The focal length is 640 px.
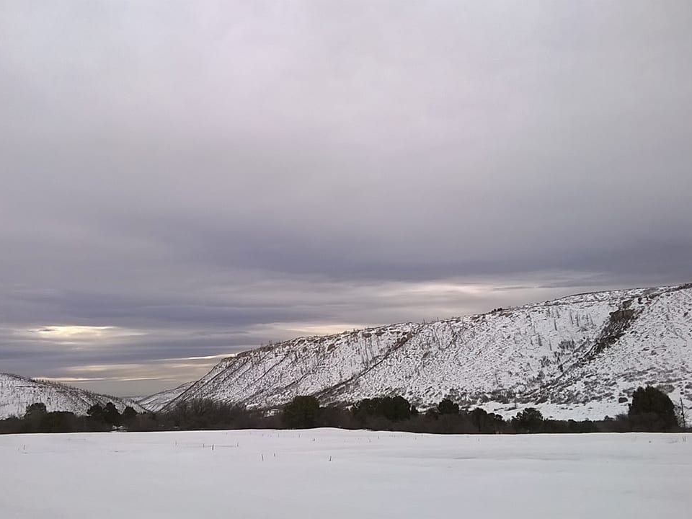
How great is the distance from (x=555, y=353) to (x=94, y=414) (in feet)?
175

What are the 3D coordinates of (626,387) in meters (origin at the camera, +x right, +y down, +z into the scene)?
(25.14, 11.50, 58.71)

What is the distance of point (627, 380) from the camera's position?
6069cm

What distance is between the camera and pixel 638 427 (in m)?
35.4

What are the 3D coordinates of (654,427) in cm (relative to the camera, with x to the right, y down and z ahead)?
(1655, 901, 3518)

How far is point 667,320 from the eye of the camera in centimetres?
7214

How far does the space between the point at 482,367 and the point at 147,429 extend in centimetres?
5131

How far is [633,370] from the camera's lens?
63.1m

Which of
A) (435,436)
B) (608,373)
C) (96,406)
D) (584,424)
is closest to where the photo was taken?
(435,436)

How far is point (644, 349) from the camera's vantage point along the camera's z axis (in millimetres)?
67377

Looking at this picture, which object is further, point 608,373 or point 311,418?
point 608,373

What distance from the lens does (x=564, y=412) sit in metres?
54.5

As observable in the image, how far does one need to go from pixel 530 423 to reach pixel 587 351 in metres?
40.3

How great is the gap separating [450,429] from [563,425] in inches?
323

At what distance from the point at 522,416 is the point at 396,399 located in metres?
10.5

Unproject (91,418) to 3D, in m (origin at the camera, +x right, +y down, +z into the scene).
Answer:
(-18.00, 11.25, 44.68)

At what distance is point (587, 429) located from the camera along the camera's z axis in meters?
36.2

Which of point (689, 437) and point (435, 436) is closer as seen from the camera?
point (689, 437)

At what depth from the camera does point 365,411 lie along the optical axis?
4791cm

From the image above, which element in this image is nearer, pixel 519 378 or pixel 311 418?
pixel 311 418

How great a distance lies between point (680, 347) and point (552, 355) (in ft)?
49.2

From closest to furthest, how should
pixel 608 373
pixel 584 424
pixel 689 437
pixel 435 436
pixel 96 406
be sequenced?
1. pixel 689 437
2. pixel 435 436
3. pixel 584 424
4. pixel 96 406
5. pixel 608 373

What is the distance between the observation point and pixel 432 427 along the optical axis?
120 ft
